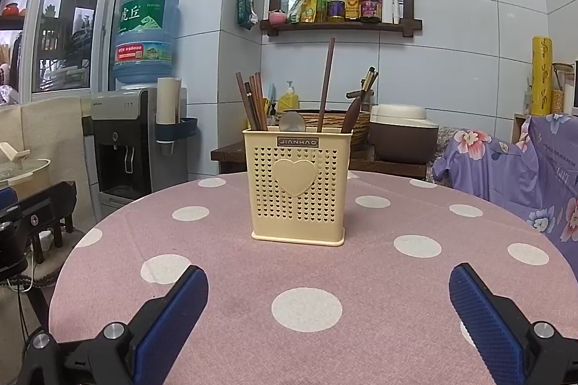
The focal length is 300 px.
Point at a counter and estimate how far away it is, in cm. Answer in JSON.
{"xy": [377, 353], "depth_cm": 22.2}
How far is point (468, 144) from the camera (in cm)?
91.1
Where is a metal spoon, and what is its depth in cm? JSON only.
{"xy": [289, 120], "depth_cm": 40.7}
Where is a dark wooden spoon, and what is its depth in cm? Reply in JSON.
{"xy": [353, 114], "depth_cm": 36.6}
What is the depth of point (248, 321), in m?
0.255
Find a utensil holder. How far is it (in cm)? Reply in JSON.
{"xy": [297, 187], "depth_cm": 39.5}
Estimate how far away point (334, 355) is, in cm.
22.0
